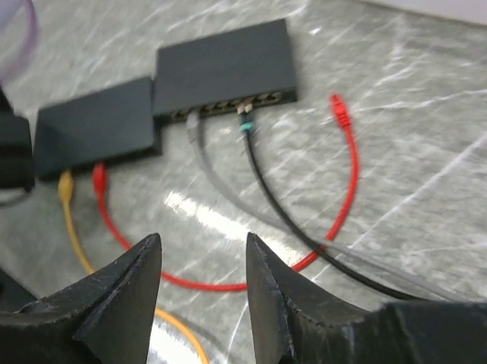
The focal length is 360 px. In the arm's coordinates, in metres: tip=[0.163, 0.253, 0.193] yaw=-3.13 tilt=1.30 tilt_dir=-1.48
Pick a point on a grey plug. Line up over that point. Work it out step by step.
Grey plug: at (193, 123)
Where the gripper would land: (272, 304)
Error right in the picture ≈ -0.072 m
Error up in the picture ≈ 0.190 m
Picture right, in the arm's axes = (cos(yaw), sin(yaw)) = (cos(-3.13), sin(-3.13)) = (-1.000, -0.012)
Picture up, in the arm's axes = (-sin(yaw), cos(yaw)) = (0.012, -1.000)
Move = error right × picture right + error up × picture up = -0.072 × (-1.000, -0.012) + 0.190 × (0.012, -1.000) = (0.074, -0.189) m
New position = tip + move = (0.163, 0.253) + (0.074, -0.189) = (0.237, 0.064) m
Distance to move = √(0.074² + (-0.189)²) = 0.203 m
Lined up before the move (within 0.02 m)? 0.203 ≥ 0.02, so no
